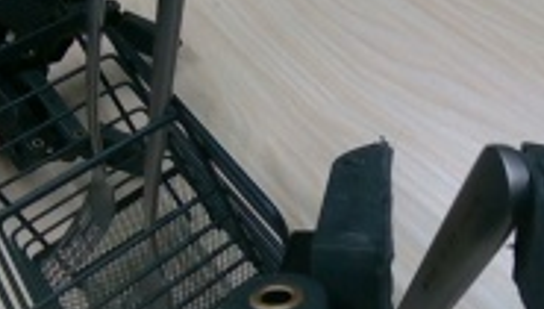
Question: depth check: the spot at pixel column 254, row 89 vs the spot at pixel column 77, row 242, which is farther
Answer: the spot at pixel column 254, row 89

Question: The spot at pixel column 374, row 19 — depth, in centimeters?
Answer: 42.9 cm

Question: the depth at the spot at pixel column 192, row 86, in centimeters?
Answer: 43.0 cm

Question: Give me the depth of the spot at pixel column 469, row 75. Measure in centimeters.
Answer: 37.6 cm

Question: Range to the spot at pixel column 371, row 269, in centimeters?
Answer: 7.3 cm

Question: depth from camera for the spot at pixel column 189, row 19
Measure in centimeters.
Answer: 47.7 cm

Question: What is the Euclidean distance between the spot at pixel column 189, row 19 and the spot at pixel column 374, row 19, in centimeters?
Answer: 13.5 cm

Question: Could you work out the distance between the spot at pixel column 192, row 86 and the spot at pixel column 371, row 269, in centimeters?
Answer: 36.6 cm

